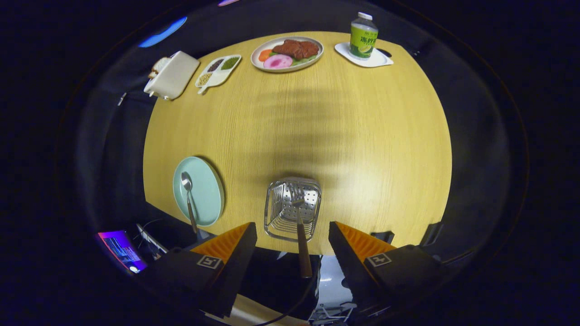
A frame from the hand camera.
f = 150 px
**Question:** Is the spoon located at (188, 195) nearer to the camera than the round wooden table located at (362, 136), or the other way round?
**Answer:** round wooden table

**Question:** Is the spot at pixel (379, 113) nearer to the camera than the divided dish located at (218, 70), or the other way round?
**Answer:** spot at pixel (379, 113)

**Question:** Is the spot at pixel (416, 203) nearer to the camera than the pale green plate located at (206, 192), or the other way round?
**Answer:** spot at pixel (416, 203)

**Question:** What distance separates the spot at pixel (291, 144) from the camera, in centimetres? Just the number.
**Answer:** 29.8

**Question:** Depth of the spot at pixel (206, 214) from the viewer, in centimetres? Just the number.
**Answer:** 34.2

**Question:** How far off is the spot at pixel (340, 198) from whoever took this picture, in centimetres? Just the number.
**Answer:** 27.4

